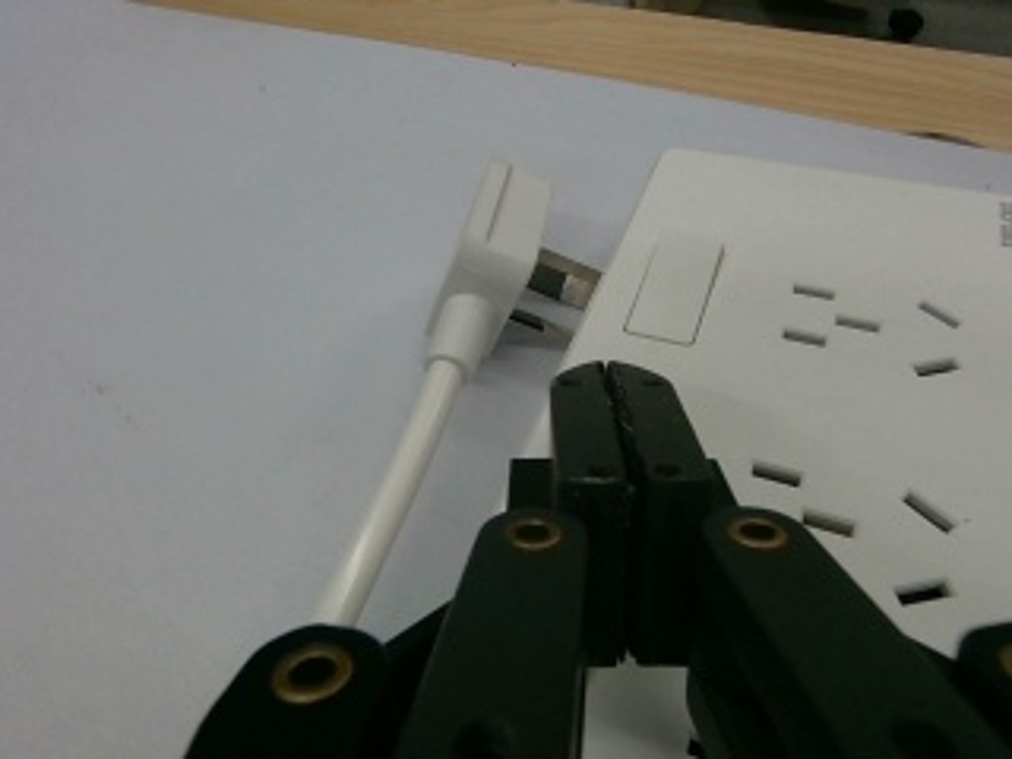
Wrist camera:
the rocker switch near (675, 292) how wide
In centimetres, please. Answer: about 1.4 centimetres
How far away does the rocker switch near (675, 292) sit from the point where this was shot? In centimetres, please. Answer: about 14.0 centimetres
